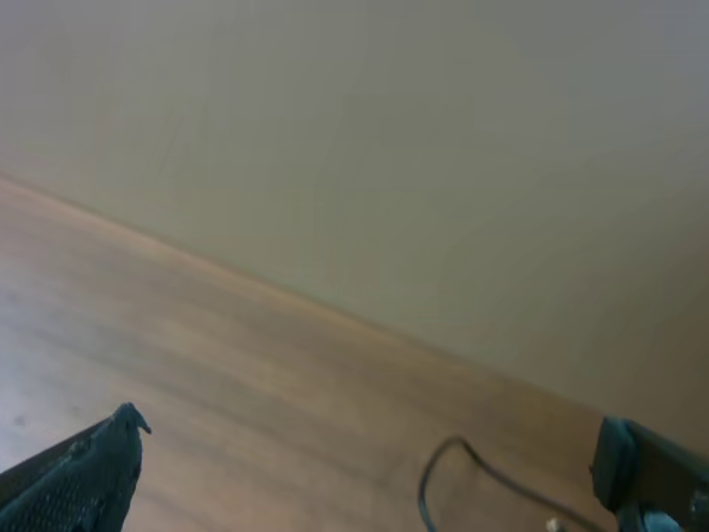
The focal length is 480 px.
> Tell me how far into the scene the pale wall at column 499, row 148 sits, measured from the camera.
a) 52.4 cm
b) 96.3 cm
a
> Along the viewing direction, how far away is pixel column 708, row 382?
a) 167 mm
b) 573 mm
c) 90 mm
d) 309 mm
b
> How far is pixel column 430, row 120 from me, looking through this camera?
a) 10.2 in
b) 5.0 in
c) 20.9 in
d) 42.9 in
c
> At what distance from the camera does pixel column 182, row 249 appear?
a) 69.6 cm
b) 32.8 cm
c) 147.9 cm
a
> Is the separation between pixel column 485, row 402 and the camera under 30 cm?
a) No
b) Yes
a
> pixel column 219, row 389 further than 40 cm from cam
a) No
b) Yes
b
